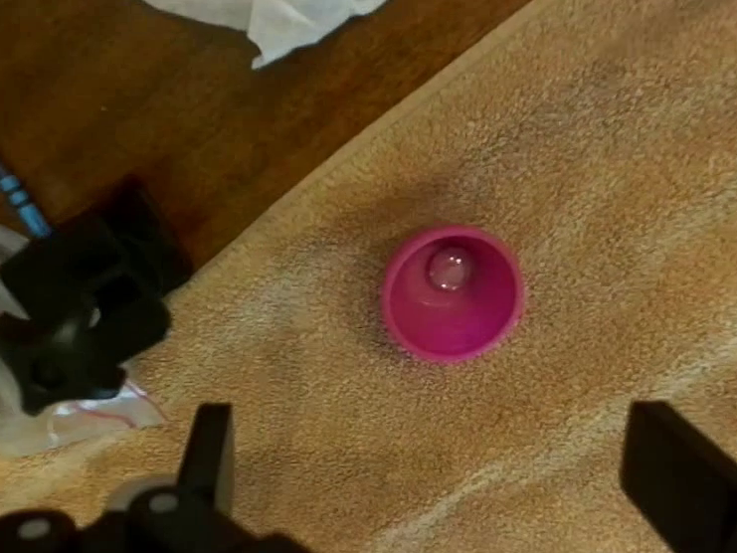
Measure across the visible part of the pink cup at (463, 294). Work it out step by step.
True span ≈ 6.0 cm
Edge pixels: (382, 294), (523, 294)
Span in pixels = 523 - 382 = 141 px
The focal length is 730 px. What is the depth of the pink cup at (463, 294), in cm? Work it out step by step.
Distance = focal length * true span / span in pixels = 730 * 6.0 / 141 = 31.1 cm
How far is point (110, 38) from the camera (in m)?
0.30
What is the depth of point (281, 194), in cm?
33.2
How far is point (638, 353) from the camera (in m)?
0.36
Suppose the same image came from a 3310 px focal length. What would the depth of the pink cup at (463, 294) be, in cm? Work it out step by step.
Distance = focal length * true span / span in pixels = 3310 * 6.0 / 141 = 140.9 cm
